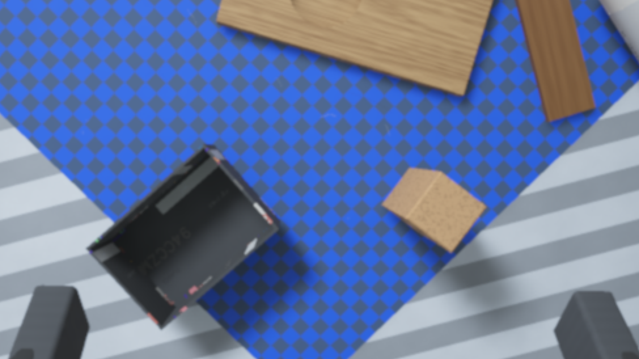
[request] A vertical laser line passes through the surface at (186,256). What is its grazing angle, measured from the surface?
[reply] about 90 deg
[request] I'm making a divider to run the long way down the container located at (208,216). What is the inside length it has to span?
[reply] about 83 mm
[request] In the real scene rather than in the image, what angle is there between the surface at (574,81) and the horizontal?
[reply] about 0 deg
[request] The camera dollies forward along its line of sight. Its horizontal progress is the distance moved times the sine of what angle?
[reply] about 4 deg
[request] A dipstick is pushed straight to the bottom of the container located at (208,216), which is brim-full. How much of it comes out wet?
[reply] about 43 mm
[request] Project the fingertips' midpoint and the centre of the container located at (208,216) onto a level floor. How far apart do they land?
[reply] about 68 mm
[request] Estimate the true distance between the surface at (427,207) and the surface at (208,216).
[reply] about 141 mm
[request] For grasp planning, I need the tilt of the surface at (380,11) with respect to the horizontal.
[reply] about 0 deg
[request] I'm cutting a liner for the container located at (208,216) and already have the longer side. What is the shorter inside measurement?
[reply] about 57 mm
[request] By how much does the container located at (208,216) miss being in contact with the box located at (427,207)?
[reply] about 63 mm
